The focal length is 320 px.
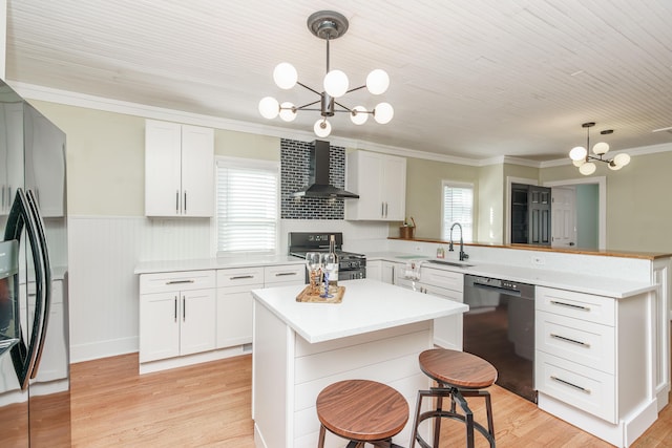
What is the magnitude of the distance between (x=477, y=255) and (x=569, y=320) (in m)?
1.43

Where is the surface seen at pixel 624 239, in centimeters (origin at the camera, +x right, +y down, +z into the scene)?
(460, 25, 508)

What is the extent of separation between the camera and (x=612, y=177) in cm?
523

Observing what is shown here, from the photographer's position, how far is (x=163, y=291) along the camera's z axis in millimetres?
2969

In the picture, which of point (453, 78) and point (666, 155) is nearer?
point (453, 78)

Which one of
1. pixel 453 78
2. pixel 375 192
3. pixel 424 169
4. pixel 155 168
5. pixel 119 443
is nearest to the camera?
pixel 119 443

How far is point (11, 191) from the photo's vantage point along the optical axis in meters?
1.11

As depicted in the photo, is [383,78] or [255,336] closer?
[383,78]

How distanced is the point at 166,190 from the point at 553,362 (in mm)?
3739

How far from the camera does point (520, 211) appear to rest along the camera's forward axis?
18.6 ft

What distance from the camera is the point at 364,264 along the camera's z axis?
4004mm

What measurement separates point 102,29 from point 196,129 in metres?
1.38

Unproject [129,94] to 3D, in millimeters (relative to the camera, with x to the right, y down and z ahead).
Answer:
(-2002, -1253, 3088)

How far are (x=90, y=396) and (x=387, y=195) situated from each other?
3.98 meters

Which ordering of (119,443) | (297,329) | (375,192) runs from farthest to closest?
1. (375,192)
2. (119,443)
3. (297,329)

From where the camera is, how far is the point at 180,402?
97.6 inches

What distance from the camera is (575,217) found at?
6.18 meters

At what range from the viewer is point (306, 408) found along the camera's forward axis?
1.56m

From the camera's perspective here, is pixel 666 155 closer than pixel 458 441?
No

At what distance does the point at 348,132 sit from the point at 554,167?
4322 millimetres

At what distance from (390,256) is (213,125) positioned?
9.16ft

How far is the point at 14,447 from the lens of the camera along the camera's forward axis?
110 cm

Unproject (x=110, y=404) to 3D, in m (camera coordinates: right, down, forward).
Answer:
(-1.72, 1.38, 2.43)
